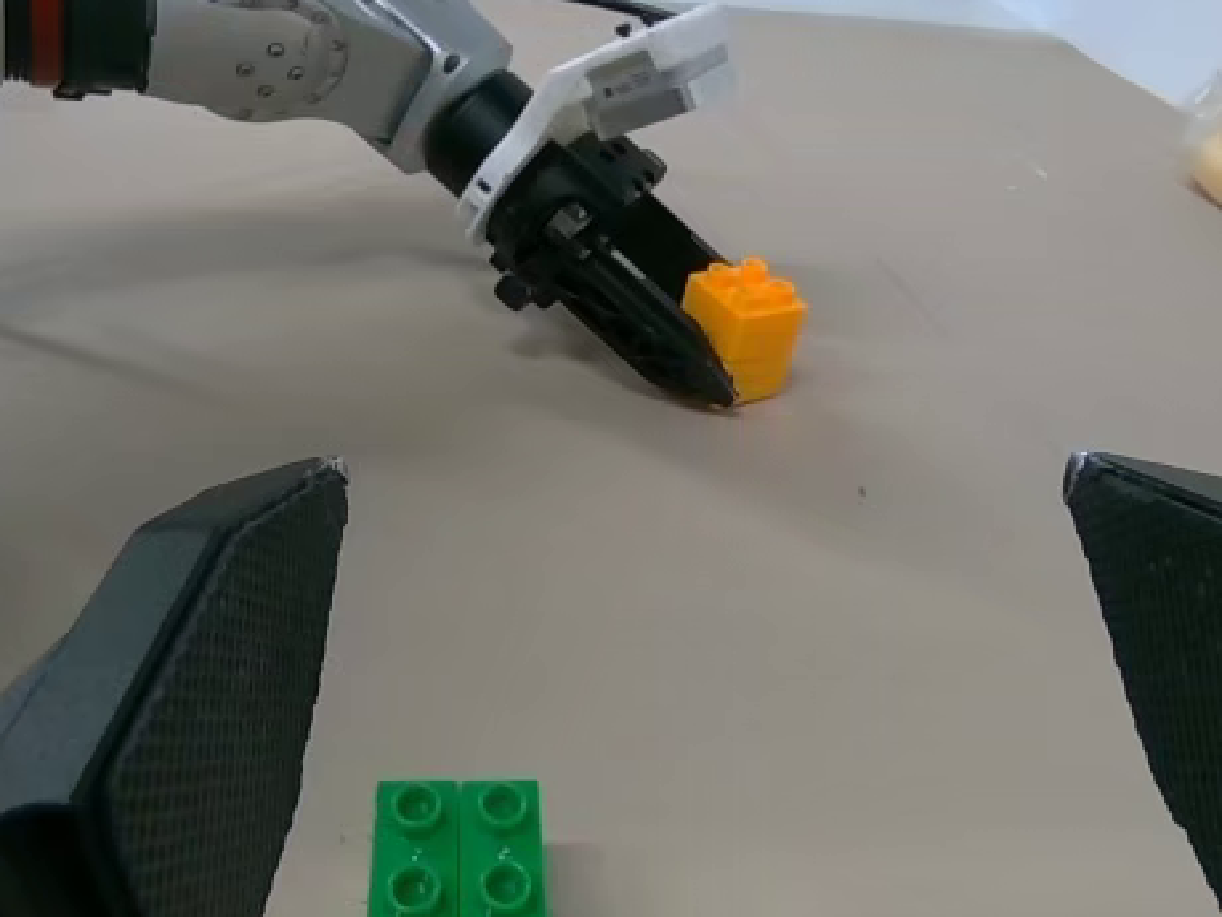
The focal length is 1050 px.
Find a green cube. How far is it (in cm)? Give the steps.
Location: (447, 886)
Endpoints: (370, 897), (548, 897)
Apparent span = 548 - 370 = 178 px
True span ≈ 3.1 cm
Distance = focal length * true span / apparent span = 1050 * 3.1 / 178 = 18.3 cm
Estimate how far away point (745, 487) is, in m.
0.328
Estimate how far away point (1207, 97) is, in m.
0.653
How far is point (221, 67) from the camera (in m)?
0.329
